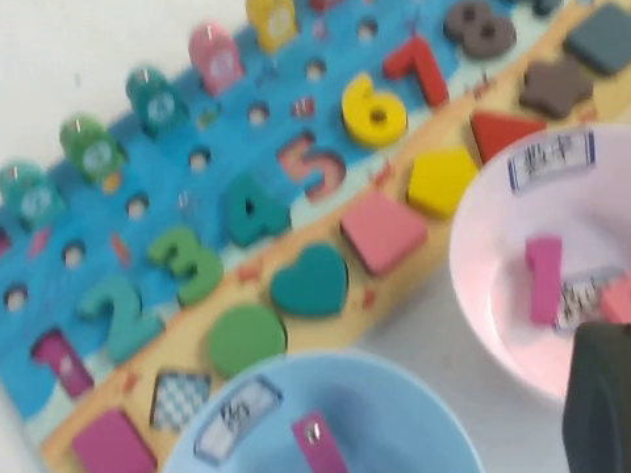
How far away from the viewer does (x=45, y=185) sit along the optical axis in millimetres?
406

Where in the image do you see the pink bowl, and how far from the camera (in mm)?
(481, 273), 349 mm

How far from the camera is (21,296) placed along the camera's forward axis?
15.86 inches

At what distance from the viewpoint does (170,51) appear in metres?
0.47

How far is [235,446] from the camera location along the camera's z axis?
325 millimetres

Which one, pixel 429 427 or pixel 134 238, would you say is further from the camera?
pixel 134 238

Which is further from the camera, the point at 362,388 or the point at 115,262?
the point at 115,262

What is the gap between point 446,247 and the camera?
36.7cm

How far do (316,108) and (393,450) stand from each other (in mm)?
186

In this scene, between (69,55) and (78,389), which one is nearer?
(78,389)

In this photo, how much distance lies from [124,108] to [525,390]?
268mm

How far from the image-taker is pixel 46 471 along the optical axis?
1.174 feet

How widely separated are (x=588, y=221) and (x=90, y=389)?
23.7cm

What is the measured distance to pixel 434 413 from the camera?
11.73 inches

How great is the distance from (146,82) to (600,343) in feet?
1.12

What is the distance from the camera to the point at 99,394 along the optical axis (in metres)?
0.37

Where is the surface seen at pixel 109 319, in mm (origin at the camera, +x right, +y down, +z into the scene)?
(-98, 40, 385)

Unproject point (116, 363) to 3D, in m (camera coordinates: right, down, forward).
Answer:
(-0.091, 0.058, 0.373)
